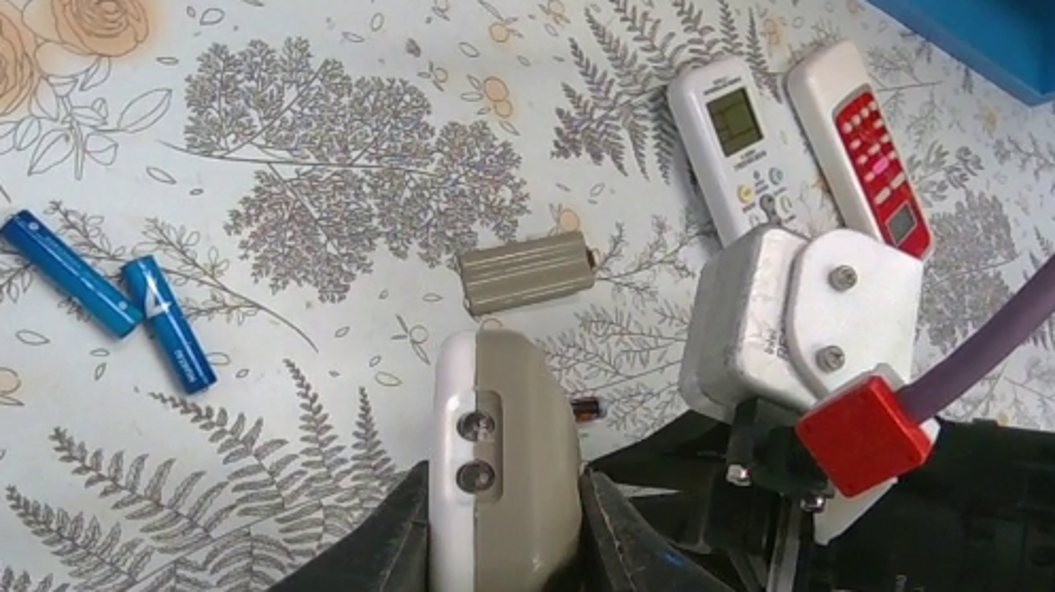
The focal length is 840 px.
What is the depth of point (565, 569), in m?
0.116
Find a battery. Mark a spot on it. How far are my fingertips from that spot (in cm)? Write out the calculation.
Where the fingertips would meet: pixel (514, 488), depth ~ 14.9 cm
Battery: pixel (145, 279), depth ~ 24.5 cm
Ahead = object depth - fingertip depth = 24.5 - 14.9 = 9.6 cm
Right of the fingertips ~ -11.0 cm
Down from the fingertips ~ -5.0 cm
Distance = sqrt(ahead**2 + right**2 + down**2) = sqrt(9.6**2 + (-11.0)**2 + (-5.0)**2) = 15.4 cm
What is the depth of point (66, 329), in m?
0.241
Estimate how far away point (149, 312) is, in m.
0.246
